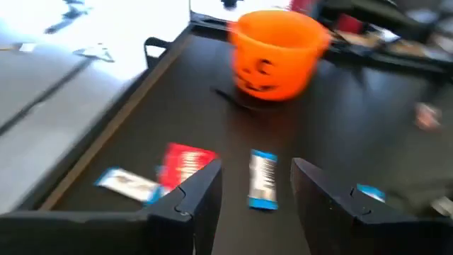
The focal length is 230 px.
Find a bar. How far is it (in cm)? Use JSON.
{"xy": [263, 180], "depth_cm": 35.1}
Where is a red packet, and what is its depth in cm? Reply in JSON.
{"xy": [185, 163], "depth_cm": 35.5}
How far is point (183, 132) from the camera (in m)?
0.413
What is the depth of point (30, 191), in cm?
30.5
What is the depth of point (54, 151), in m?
1.322
